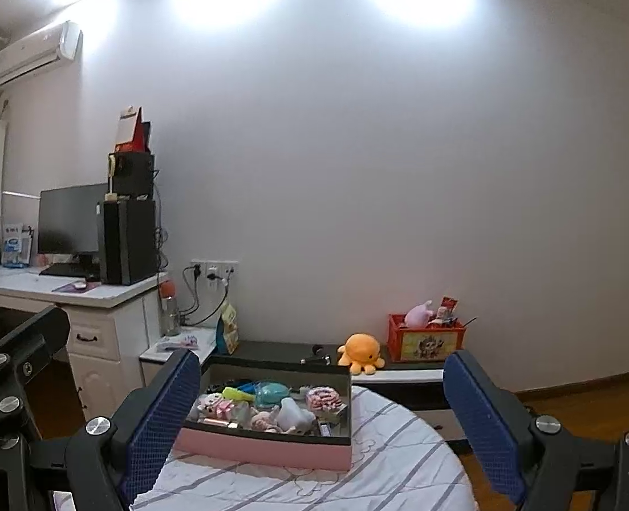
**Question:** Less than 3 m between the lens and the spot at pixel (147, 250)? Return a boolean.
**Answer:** true

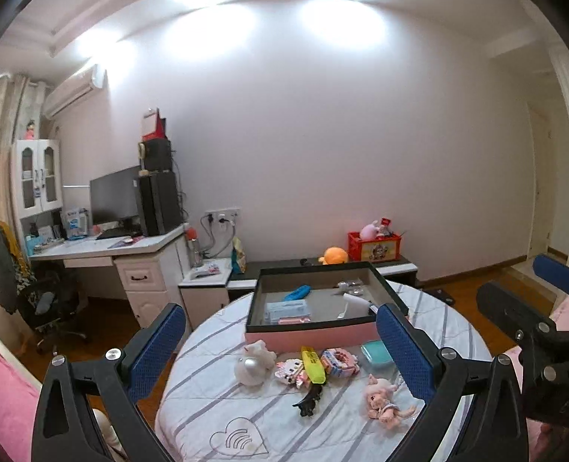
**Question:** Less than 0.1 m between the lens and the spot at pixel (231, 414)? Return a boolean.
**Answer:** false

